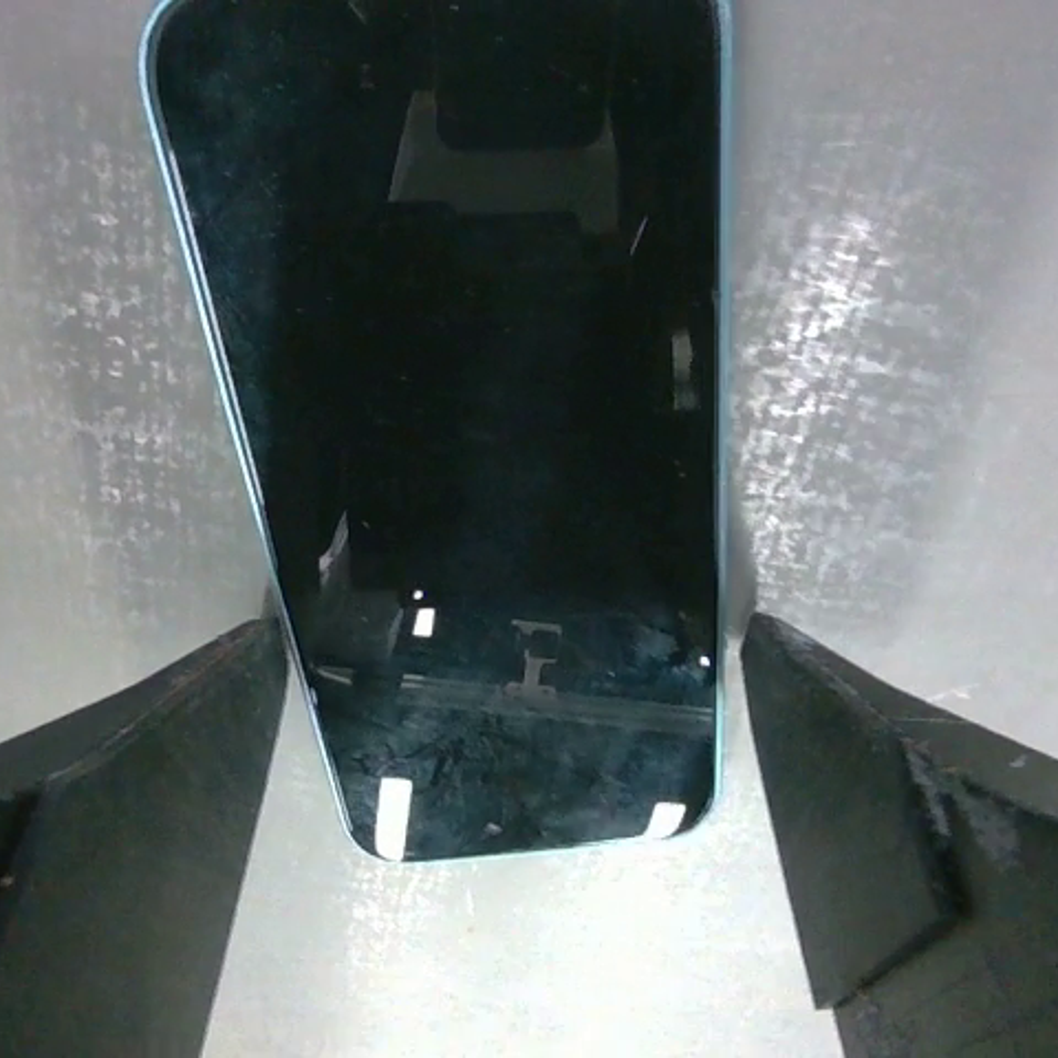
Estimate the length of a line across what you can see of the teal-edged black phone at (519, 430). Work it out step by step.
Actual size ≈ 7.3 cm
Edge pixels: (234, 430), (717, 430)
Apparent size = 717 - 234 = 483 px
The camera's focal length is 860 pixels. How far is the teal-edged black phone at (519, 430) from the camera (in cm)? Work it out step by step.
Depth = focal length × actual size / apparent size = 860 × 7.3 / 483 = 13.0 cm
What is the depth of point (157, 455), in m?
0.14
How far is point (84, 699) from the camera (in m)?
0.16
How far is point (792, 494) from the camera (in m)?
0.14
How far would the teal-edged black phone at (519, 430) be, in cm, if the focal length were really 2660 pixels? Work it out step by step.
Depth = focal length × actual size / apparent size = 2660 × 7.3 / 483 = 40.2 cm
